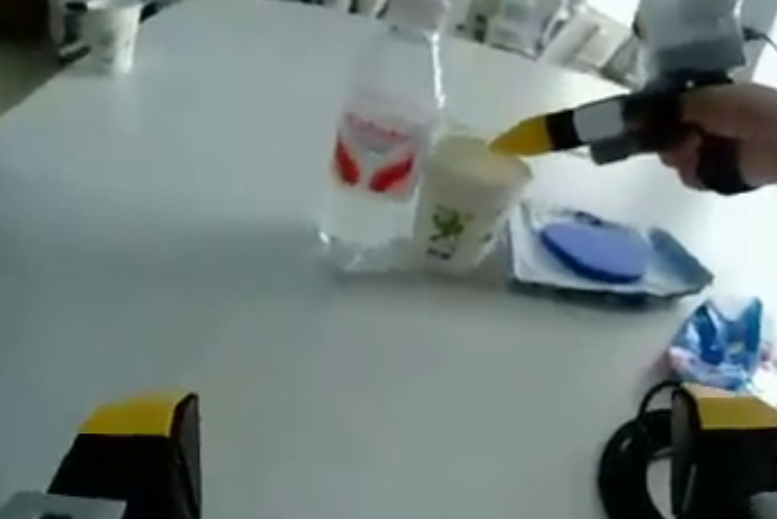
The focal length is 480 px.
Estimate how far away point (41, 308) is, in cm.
19.6
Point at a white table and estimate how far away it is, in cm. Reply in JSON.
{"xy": [81, 293], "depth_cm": 21.8}
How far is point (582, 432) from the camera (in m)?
0.238
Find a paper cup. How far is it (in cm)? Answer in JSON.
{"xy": [461, 198], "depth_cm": 29.2}
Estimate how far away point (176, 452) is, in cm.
7.4
